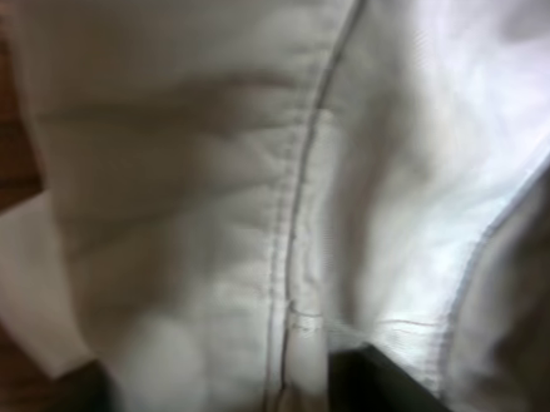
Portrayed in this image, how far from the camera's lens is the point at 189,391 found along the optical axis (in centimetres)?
9.4

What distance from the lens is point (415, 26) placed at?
10.7 cm

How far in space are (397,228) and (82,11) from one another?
91 mm

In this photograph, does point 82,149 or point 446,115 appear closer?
point 82,149

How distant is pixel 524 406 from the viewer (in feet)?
0.412

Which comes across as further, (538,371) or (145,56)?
(538,371)

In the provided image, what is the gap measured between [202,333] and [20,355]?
0.042 m

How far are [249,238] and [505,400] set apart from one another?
95mm

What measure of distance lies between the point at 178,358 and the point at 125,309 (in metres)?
0.017

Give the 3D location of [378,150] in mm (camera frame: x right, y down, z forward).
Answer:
(27, -14, 107)

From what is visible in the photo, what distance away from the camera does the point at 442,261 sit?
117 mm

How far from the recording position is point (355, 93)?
10.3cm

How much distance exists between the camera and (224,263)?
9.5 cm

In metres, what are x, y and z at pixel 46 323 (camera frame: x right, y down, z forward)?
(-0.052, 0.027, 0.090)

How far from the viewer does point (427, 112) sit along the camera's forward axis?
0.111m

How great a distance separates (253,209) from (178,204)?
0.018 m

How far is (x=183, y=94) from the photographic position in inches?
3.63

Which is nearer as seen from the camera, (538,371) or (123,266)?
(123,266)

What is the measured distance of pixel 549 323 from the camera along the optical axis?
0.127m

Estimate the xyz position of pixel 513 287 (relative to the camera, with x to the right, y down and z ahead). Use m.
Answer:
(0.071, 0.024, 0.123)

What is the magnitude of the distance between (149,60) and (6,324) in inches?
2.68
